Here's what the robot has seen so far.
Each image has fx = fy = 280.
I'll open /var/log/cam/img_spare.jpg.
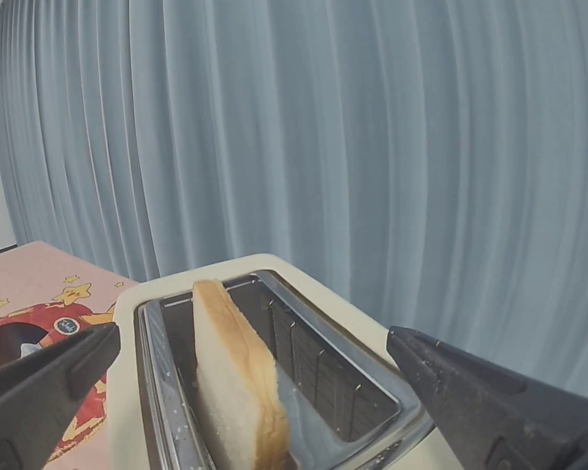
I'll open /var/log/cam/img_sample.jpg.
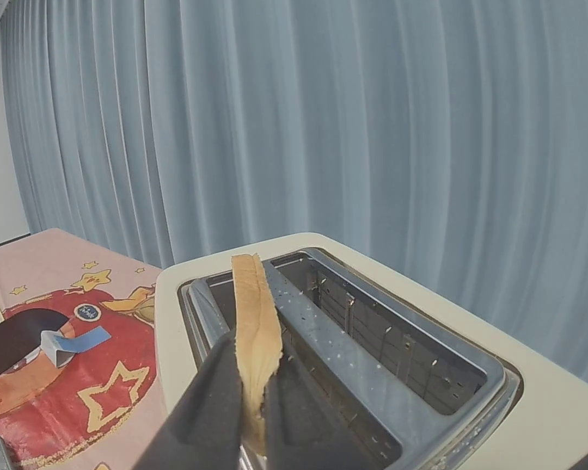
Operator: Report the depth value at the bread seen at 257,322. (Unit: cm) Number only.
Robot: 9.1
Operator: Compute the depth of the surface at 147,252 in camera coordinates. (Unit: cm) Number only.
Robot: 133.4
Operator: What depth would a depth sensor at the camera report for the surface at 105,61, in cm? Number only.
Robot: 103.3
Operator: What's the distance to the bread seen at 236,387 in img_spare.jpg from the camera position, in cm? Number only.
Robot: 8.4
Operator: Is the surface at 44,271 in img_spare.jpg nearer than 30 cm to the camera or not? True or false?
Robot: False
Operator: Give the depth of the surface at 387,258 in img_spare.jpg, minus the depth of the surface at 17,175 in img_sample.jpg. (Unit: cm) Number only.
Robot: -148.1
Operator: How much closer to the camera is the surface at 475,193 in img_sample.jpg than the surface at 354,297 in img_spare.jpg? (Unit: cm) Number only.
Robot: 20.9
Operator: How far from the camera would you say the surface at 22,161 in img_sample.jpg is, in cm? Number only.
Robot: 204.3
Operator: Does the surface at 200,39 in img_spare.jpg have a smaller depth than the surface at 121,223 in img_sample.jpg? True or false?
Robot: True
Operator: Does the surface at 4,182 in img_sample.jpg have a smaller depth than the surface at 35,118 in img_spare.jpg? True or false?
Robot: False
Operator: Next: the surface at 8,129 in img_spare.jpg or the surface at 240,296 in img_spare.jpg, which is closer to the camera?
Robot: surface at 240,296 in img_spare.jpg
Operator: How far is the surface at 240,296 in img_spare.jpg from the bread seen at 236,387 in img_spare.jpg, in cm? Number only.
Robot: 11.0
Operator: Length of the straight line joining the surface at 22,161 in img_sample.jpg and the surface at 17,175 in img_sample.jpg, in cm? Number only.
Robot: 49.3
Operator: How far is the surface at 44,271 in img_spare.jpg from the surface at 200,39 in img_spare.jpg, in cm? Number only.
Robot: 88.8
